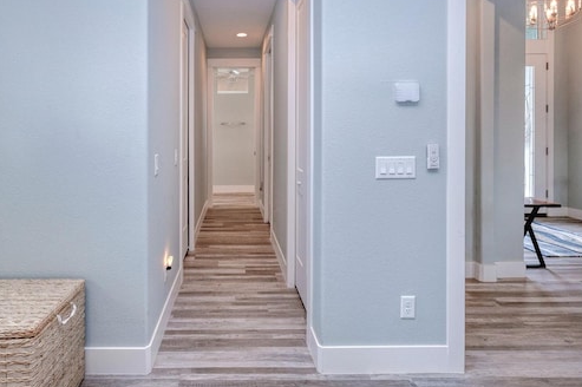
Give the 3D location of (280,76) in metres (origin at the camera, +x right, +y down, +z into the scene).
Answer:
(-0.09, -1.04, 5.27)

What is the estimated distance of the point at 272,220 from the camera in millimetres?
6522

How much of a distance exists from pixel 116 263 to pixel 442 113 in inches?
64.7

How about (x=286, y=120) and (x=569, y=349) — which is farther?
(x=286, y=120)

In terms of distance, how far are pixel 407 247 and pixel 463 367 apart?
619mm

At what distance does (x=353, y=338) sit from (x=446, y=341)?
0.44m

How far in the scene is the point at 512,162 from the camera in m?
4.65

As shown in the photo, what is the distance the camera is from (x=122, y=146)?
2730 millimetres

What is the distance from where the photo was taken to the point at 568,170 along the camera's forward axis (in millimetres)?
8926

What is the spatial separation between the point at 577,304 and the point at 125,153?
3.08 m

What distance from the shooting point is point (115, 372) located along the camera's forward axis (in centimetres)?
276

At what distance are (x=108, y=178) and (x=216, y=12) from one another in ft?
13.0

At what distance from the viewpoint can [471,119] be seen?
15.2ft

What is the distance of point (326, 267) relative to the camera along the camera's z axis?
2747 mm

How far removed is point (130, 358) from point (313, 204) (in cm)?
111

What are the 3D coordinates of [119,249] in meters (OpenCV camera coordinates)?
(-0.78, 0.26, 2.75)

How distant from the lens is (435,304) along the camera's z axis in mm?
2753

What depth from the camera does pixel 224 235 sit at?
22.9 ft

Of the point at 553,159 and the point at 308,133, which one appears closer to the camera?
the point at 308,133

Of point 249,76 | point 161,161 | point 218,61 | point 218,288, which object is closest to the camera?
point 161,161

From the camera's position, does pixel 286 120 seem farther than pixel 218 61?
No

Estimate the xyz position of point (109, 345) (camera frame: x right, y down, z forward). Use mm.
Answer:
(-835, 697, 2770)

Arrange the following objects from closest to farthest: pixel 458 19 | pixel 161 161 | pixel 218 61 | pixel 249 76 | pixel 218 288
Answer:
pixel 458 19 → pixel 161 161 → pixel 218 288 → pixel 218 61 → pixel 249 76
